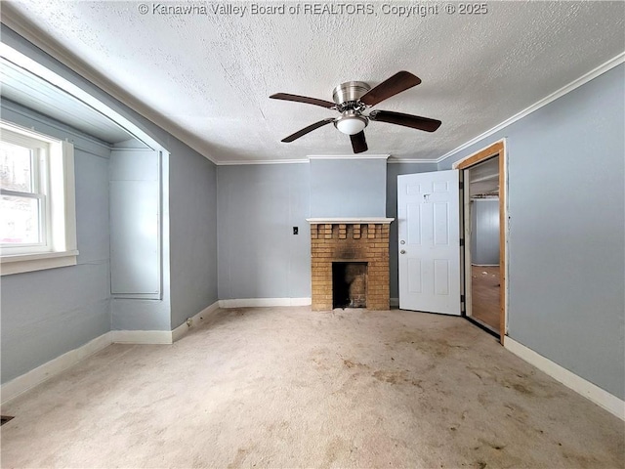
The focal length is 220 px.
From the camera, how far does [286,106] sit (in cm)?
197

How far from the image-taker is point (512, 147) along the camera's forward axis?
2221mm

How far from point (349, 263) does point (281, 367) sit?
200 centimetres

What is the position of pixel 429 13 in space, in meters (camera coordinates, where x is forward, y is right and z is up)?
(1.13, 0.59, 1.11)

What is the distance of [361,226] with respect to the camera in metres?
3.39

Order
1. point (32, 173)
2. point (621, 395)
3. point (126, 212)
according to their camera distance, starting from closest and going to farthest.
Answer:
point (621, 395), point (32, 173), point (126, 212)

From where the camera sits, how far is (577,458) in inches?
46.6

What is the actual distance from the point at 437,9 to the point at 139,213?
117 inches

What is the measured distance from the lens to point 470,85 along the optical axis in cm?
170

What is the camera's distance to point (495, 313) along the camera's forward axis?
3.10 metres

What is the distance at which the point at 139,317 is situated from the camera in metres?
2.45

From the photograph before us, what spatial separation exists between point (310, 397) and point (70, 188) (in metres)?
2.75

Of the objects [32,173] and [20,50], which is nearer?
[20,50]

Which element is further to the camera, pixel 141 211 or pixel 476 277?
pixel 476 277

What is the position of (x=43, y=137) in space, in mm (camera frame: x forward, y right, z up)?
(1876, -2248, 812)

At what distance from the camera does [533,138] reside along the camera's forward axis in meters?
2.01

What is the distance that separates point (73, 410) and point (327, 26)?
9.44ft

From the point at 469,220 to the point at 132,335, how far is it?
4.40 metres

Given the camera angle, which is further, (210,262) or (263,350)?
(210,262)

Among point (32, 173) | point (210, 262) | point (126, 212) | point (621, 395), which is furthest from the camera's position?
point (210, 262)

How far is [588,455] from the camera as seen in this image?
120 centimetres

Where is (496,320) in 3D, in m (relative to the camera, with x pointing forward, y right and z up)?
(2.85, 2.34, -1.10)

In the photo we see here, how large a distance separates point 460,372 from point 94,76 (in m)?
3.59
